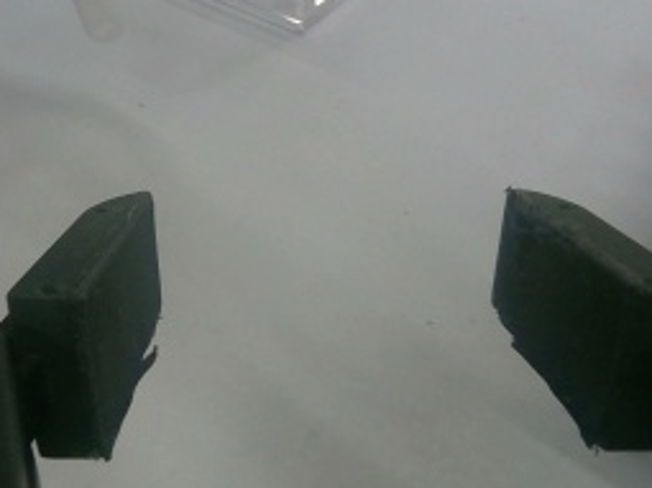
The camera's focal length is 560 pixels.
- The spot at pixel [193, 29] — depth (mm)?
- It's roughly 279mm from the lens.
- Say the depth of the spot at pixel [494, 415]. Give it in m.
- Looks like 0.169m.
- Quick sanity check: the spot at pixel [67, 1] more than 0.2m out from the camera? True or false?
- True
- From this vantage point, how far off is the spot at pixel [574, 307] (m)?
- The spot at pixel [574, 307] sits about 0.083m away.
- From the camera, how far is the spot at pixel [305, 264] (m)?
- 0.197m or so.
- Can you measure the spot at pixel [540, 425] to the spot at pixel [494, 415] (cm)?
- Looks like 1.3cm.
